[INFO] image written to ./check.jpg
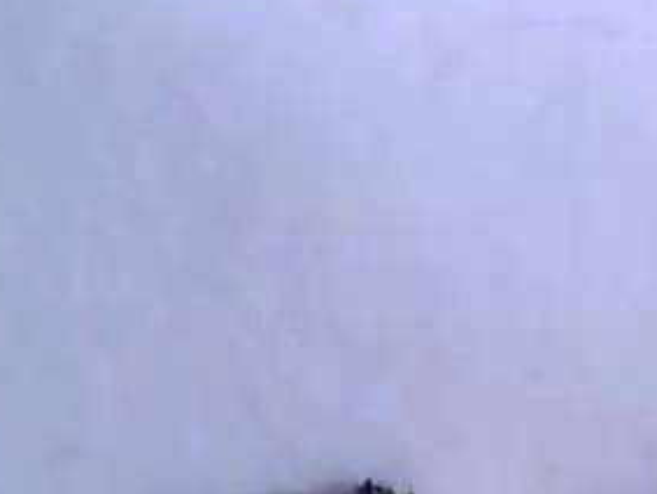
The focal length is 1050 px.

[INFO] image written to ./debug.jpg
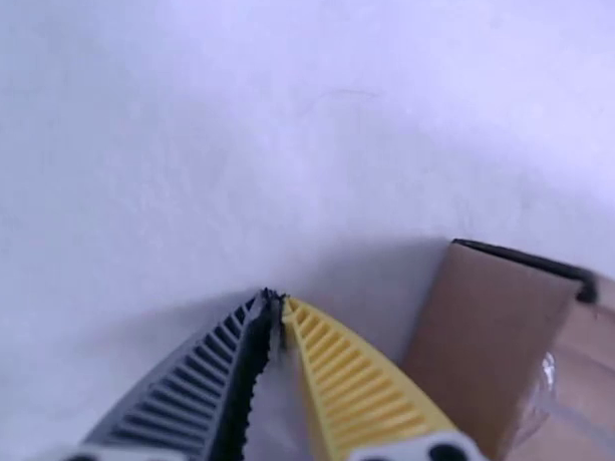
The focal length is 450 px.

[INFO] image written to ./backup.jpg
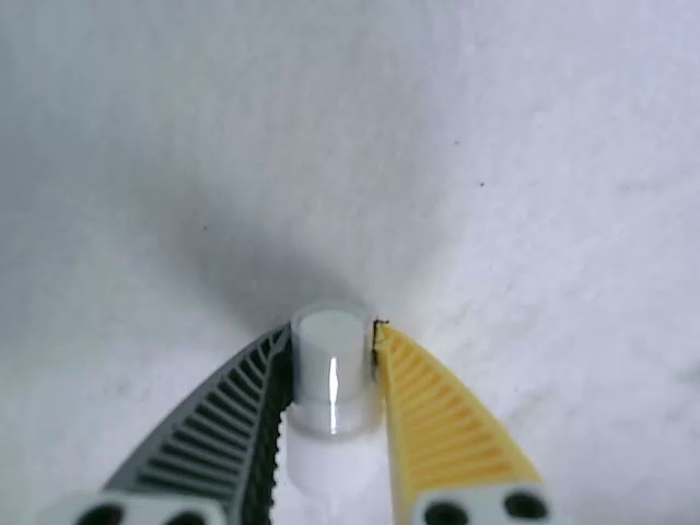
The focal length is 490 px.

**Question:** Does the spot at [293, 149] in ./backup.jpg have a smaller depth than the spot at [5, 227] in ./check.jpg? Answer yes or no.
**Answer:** yes

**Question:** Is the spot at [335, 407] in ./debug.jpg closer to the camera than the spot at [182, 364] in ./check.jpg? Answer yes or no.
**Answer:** yes

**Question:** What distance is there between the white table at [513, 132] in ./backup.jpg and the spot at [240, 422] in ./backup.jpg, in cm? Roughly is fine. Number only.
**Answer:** 9

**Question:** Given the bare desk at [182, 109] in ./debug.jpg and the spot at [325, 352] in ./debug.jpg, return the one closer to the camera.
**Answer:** spot at [325, 352] in ./debug.jpg

